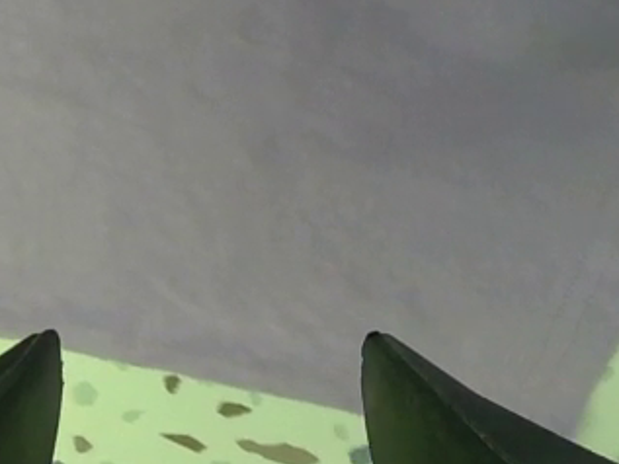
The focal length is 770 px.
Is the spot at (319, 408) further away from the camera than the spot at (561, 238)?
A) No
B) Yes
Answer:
B
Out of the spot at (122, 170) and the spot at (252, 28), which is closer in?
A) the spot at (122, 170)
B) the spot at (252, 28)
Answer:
B
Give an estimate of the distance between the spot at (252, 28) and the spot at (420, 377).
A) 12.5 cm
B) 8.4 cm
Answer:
A
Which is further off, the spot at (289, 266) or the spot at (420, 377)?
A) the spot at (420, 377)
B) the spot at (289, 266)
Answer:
B
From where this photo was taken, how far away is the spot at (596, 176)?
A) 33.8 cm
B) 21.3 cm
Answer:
B
